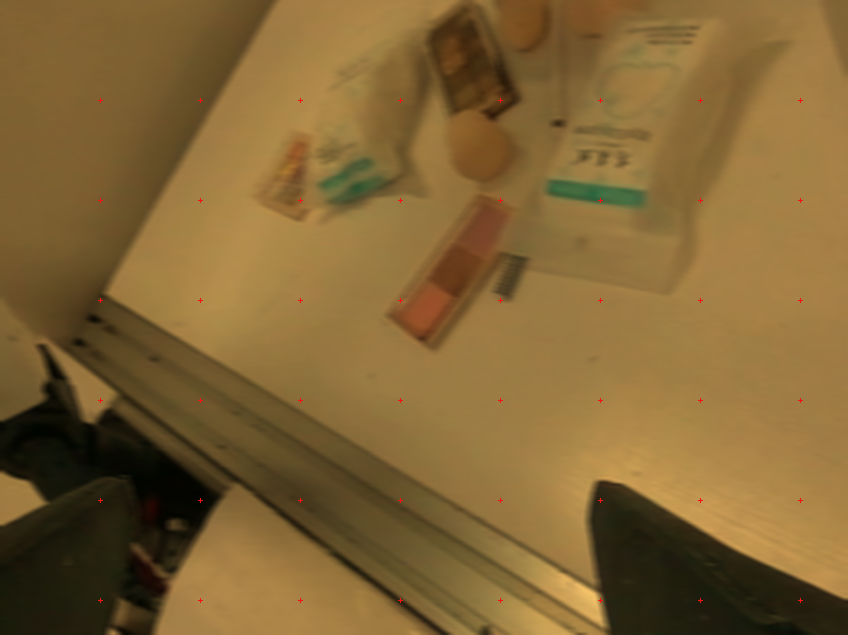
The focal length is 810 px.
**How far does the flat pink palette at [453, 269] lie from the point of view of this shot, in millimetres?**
roughly 535 mm

